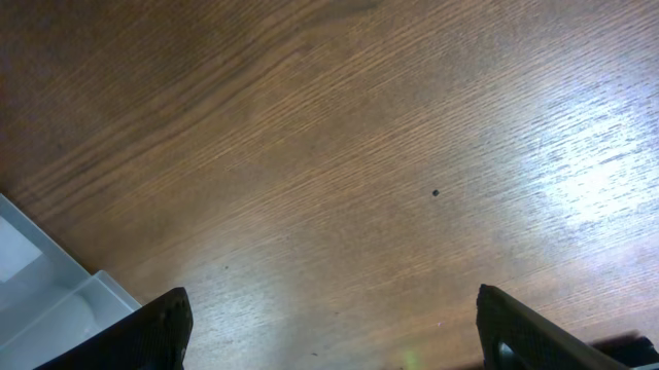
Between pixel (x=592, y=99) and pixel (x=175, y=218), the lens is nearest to pixel (x=592, y=99).
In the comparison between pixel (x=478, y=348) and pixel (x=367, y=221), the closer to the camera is pixel (x=367, y=221).
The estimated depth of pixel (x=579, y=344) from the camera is 6 centimeters.
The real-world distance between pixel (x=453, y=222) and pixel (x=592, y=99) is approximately 11 centimeters.
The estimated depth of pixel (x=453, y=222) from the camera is 24 centimeters.
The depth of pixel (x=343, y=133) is 22 centimeters.
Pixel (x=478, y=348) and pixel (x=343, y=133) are 22 centimeters apart.
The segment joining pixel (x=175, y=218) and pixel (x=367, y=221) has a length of 15 centimeters.
